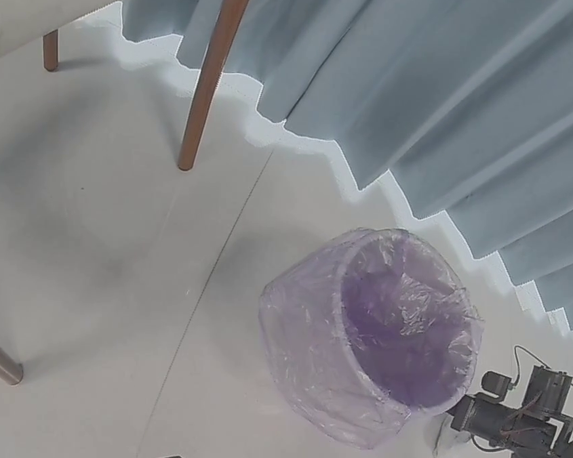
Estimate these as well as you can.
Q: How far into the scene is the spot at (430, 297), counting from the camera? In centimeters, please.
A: 45.0 cm
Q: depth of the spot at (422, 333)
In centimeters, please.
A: 45.1 cm
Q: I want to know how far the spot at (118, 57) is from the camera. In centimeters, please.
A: 68.7 cm
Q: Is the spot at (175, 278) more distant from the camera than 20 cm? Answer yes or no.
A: Yes
